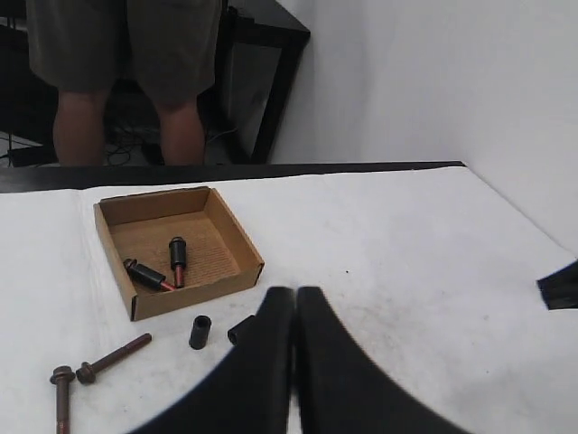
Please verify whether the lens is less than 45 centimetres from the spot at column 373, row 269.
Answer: no
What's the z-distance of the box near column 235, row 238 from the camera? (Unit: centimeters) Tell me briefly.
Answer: 56.8 centimetres or so.
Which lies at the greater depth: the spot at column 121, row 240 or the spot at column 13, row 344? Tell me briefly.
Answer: The spot at column 121, row 240 is further.
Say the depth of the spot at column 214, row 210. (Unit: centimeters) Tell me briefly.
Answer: Maybe 60.5 centimetres.
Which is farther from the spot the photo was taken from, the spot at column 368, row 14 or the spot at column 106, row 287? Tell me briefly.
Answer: Probably the spot at column 368, row 14.
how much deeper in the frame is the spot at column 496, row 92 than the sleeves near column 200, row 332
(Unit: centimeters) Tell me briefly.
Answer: My estimate is 46.5 centimetres.
